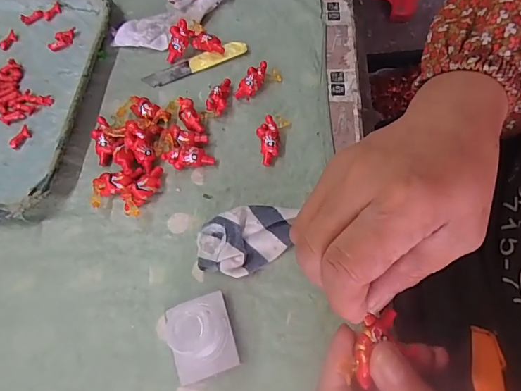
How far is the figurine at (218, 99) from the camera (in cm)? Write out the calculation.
Opposite edges: (227, 78), (212, 113)
True size ≈ 3.5 cm
Apparent size = √((227 − 212)² + (113 − 78)²) = 38 px
Focal length ≈ 400 px
Distance from the camera = focal length × true size / apparent size = 400 × 3.5 / 38 = 36.8 cm
